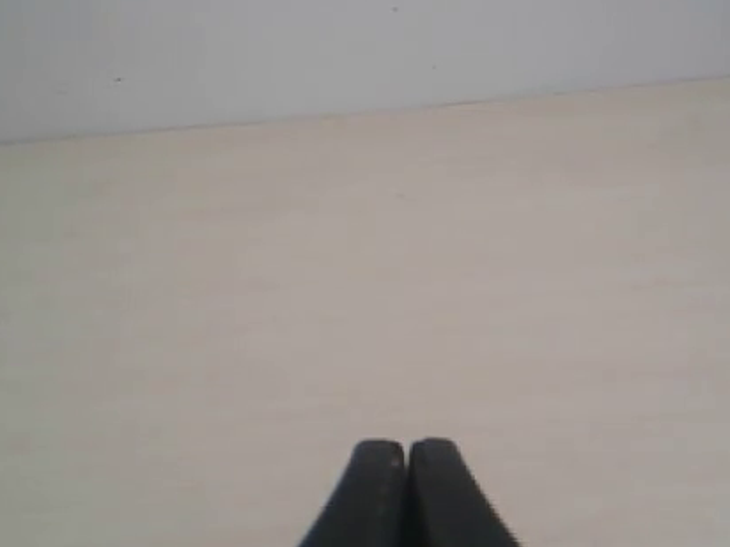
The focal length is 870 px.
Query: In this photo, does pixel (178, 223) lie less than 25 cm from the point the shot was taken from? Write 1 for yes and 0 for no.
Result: 0
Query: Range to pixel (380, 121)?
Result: About 67.1 cm.
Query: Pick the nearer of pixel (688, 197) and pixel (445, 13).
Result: Pixel (688, 197).
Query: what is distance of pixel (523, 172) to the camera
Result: About 58.9 cm.
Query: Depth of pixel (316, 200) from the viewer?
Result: About 57.3 cm.
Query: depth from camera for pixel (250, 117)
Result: About 68.0 cm.
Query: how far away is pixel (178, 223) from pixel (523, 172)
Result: About 23.1 cm.
